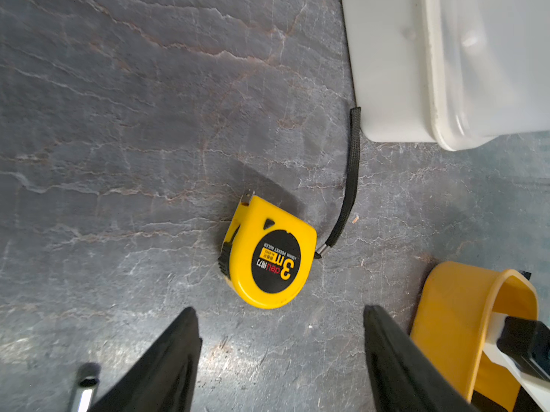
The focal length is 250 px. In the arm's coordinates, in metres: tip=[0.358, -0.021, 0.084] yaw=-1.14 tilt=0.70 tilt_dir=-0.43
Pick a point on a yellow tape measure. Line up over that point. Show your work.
Yellow tape measure: pixel (271, 241)
Spot straight below the gripper: (232, 279)
Error right in the picture ≈ 0.023 m
Error up in the picture ≈ 0.017 m
Picture right, in the arm's axes = (cos(yaw), sin(yaw)) = (cos(-1.14), sin(-1.14)) = (0.418, -0.909)
Picture up, in the arm's axes = (-sin(yaw), cos(yaw)) = (0.909, 0.418)
Move = error right * picture right + error up * picture up = 0.023 * (0.418, -0.909) + 0.017 * (0.909, 0.418) = (0.025, -0.014) m
Goal = tip + move = (0.358, -0.021) + (0.025, -0.014) = (0.383, -0.035) m
Distance to move = sqrt(0.025^2 + (-0.014)^2) = 0.029 m
Lined up to begin with (within 0.02 m)? 0.029 >= 0.02, so no
